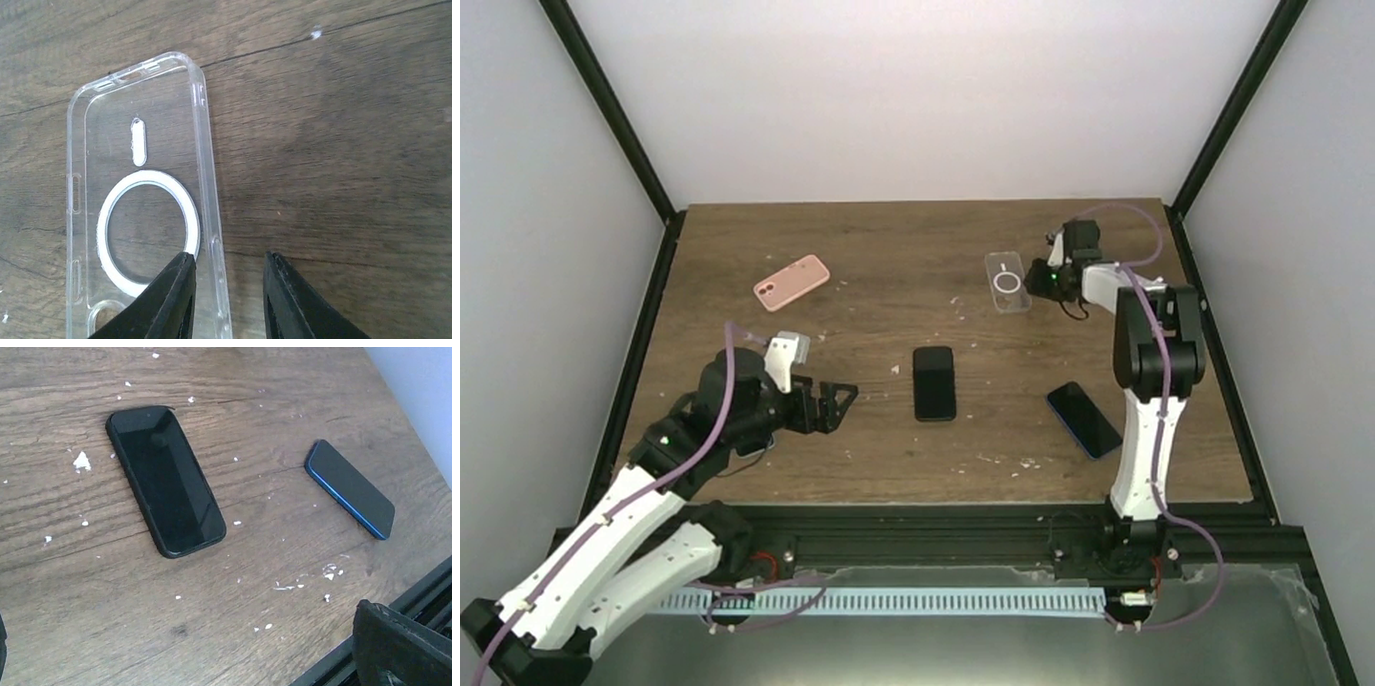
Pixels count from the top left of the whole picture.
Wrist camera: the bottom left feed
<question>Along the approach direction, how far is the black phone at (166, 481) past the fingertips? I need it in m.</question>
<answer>0.257</answer>
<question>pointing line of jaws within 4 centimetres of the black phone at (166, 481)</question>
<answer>nope</answer>
